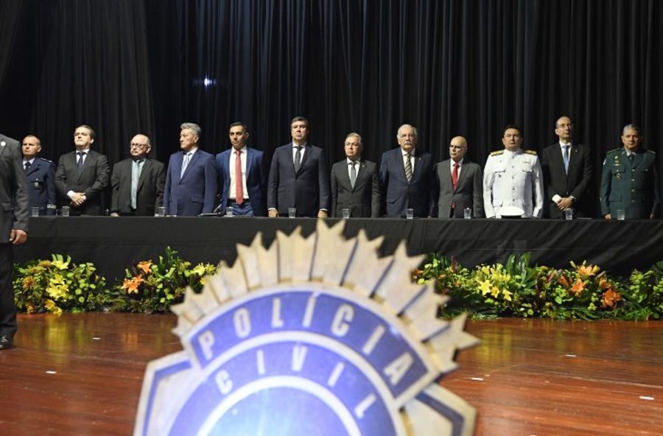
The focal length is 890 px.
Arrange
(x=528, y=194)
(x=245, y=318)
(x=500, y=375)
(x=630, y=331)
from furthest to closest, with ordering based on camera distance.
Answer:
(x=528, y=194), (x=630, y=331), (x=500, y=375), (x=245, y=318)

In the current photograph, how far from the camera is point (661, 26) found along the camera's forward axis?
738 cm

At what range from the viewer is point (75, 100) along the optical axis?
337 inches

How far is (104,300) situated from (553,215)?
3247mm

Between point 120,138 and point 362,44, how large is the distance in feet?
8.05

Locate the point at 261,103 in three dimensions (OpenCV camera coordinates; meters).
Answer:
(-0.69, -1.13, 8.74)

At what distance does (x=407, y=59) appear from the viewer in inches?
326

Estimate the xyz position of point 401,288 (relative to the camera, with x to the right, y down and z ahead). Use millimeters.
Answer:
(75, 75, 951)

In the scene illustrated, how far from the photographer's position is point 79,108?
8.52 meters

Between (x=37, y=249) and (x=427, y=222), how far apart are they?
8.33ft

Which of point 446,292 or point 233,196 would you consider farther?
point 233,196

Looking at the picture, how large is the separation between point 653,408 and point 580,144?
4260mm

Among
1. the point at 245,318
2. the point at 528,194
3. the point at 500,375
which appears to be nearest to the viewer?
the point at 245,318

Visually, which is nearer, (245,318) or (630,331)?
(245,318)

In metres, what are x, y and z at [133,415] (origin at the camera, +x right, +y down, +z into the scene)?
(-0.58, 0.58, 2.62)

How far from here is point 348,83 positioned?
8.48 metres

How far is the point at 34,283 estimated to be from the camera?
18.2ft

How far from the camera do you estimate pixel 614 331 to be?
15.9ft

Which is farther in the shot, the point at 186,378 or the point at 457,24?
the point at 457,24

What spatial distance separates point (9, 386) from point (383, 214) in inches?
162

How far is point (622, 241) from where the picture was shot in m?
5.54

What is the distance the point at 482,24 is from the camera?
314 inches

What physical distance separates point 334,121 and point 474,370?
5.37 metres
